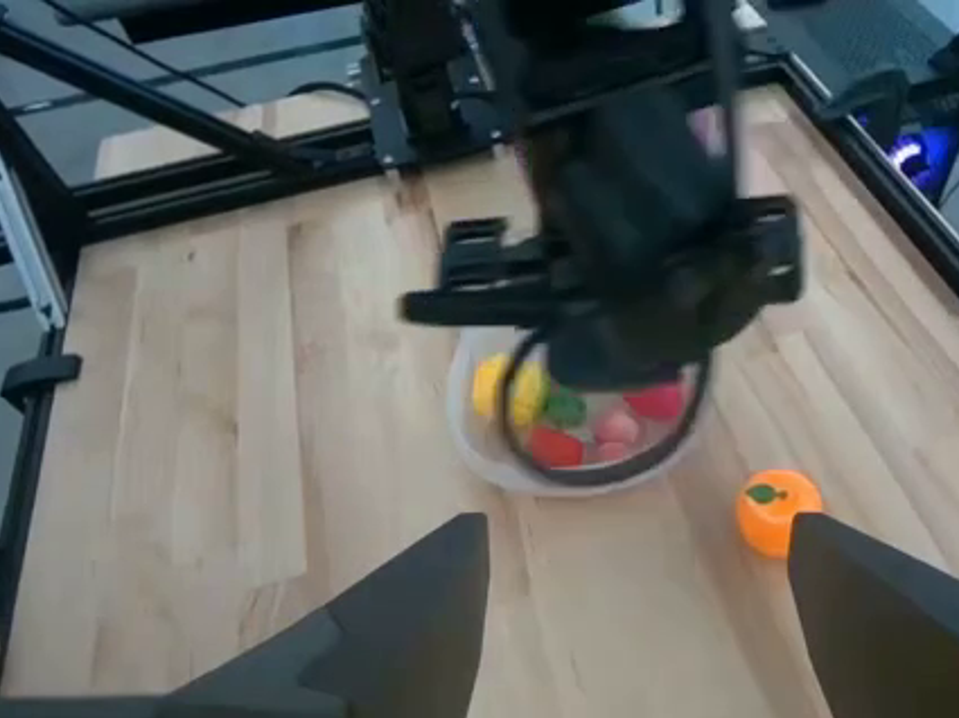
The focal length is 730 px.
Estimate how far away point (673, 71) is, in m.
0.239
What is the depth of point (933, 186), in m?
1.220
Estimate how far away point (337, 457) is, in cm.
53.7
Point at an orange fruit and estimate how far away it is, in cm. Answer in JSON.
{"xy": [772, 509], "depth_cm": 44.0}
